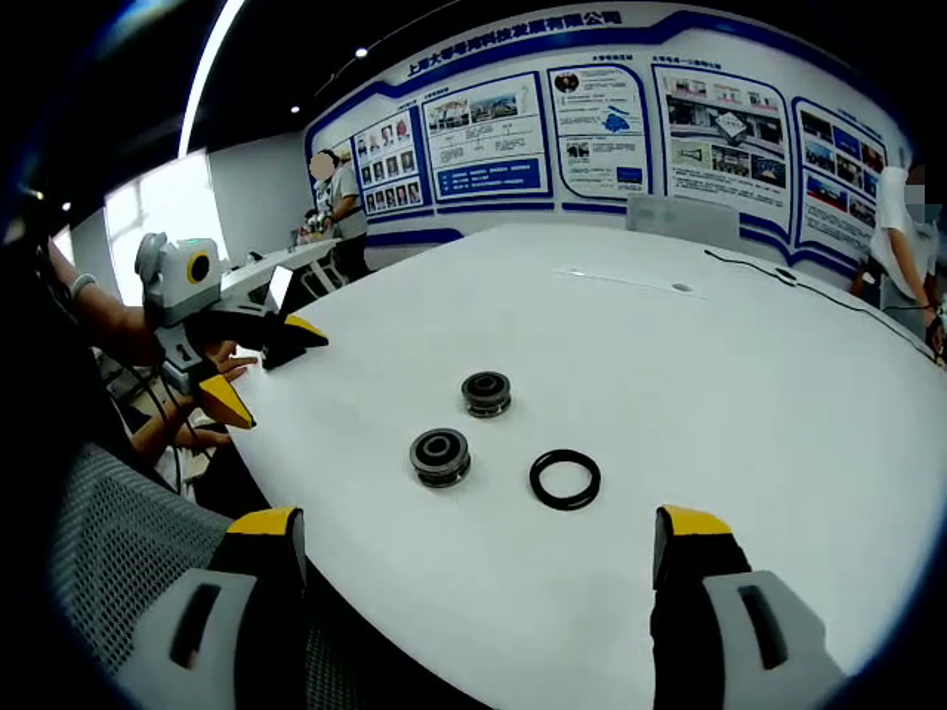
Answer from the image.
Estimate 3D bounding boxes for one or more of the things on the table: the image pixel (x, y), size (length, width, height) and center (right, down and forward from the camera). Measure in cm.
- dark metal pulley wheel: [440, 457]; [3.9, 3.6, 2.1]; [-2.2, 7.3, 21.0] cm

